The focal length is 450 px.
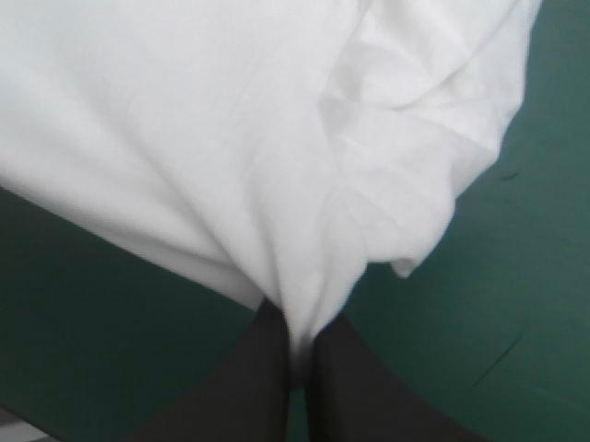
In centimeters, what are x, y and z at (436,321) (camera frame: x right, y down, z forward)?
(5.9, 5.1, 19.0)

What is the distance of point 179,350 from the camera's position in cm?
20.4

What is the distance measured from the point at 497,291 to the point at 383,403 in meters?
0.133

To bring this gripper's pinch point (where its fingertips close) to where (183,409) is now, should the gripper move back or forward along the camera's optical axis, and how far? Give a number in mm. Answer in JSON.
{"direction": "back", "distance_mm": 56}

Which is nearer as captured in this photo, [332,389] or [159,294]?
[332,389]

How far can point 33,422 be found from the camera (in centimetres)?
22.3

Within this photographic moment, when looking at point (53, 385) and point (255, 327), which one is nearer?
point (255, 327)

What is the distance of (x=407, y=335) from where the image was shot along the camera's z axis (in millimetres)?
194

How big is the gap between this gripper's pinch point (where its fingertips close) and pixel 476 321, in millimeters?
99

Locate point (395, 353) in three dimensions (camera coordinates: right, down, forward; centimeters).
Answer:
(4.3, 6.6, 19.6)

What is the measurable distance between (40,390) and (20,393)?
0.011m

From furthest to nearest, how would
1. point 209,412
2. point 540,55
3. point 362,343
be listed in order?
point 540,55 > point 362,343 > point 209,412

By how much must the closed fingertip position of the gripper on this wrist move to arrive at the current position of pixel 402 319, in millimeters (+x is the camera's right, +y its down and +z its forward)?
(44, 18, 71)

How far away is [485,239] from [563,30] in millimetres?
83

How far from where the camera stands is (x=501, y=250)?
0.183 m

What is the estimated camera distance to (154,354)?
207 millimetres

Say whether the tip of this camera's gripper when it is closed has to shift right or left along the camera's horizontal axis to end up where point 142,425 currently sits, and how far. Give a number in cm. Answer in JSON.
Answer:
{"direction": "left", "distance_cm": 2.2}

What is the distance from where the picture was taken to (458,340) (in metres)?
0.189

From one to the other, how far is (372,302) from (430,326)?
0.025 metres

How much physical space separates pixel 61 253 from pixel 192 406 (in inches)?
6.80

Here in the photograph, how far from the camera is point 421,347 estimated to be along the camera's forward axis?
0.194 metres

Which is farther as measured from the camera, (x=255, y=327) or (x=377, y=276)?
(x=377, y=276)

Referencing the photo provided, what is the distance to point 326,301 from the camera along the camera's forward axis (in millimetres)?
110

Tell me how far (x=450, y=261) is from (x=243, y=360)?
0.416 feet

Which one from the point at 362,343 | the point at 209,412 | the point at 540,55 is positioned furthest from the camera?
the point at 540,55

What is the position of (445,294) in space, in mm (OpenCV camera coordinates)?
(62, 39, 188)

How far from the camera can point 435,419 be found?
0.065 m
